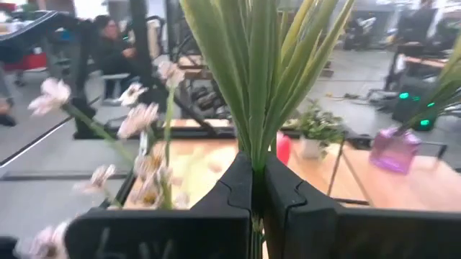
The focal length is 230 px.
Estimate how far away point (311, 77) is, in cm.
10.3
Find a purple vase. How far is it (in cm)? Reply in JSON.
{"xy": [394, 150], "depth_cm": 43.7}
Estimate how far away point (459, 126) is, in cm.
299.0
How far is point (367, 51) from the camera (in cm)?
463.8
